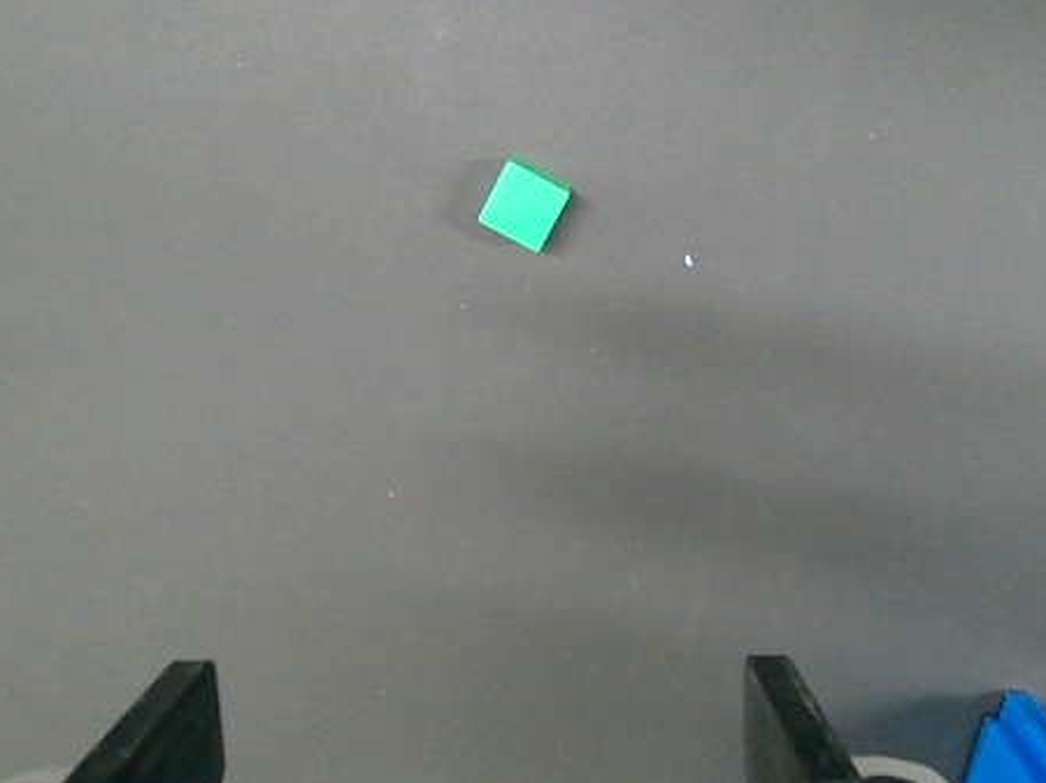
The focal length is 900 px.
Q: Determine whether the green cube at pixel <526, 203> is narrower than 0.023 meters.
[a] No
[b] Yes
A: a
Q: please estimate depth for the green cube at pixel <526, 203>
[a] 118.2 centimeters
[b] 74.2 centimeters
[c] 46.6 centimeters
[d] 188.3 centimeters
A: c
